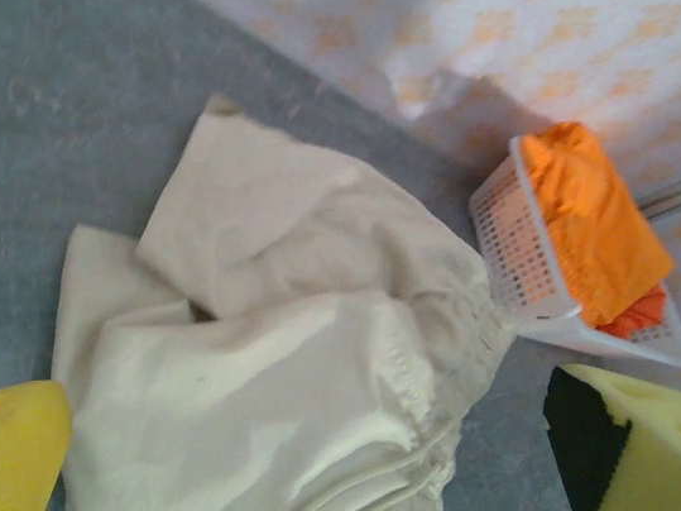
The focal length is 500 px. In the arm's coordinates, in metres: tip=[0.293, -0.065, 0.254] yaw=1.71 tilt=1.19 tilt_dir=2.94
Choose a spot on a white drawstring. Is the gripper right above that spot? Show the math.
White drawstring: at (418, 453)
Where the gripper would land: (5, 493)
Error right in the picture ≈ 0.267 m
Error up in the picture ≈ 0.038 m
Picture right, in the arm's axes = (cos(yaw), sin(yaw)) = (cos(1.71), sin(1.71)) = (-0.139, 0.990)
Picture up, in the arm's axes = (-sin(yaw), cos(yaw)) = (-0.990, -0.139)
Move = error right × picture right + error up × picture up = 0.267 × (-0.139, 0.990) + 0.038 × (-0.990, -0.139) = (-0.075, 0.259) m
Target = tip + move = (0.293, -0.065) + (-0.075, 0.259) = (0.218, 0.194) m
Distance to move = √((-0.075)² + 0.259²) = 0.270 m
Lined up (within 0.02 m)? 0.270 ≥ 0.02, so no
